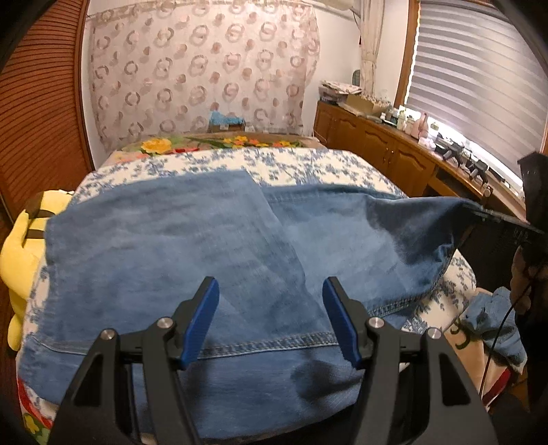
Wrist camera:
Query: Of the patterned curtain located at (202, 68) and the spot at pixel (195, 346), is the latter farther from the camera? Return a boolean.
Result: false
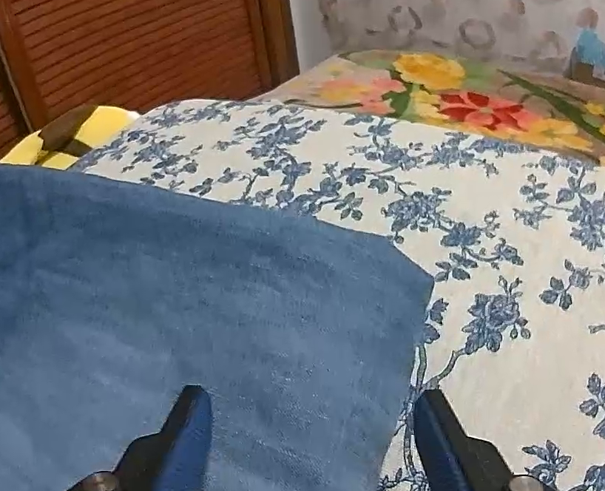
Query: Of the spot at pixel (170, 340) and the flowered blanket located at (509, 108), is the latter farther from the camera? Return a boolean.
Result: true
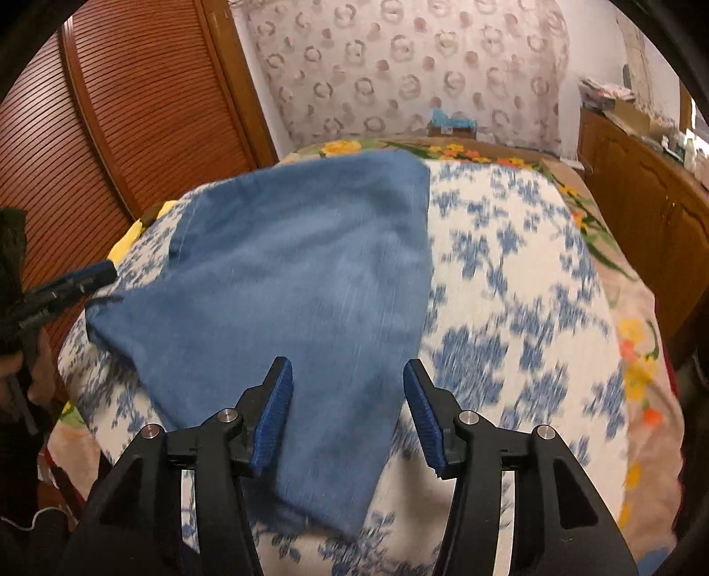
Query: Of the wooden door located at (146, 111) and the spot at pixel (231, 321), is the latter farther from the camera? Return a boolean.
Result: false
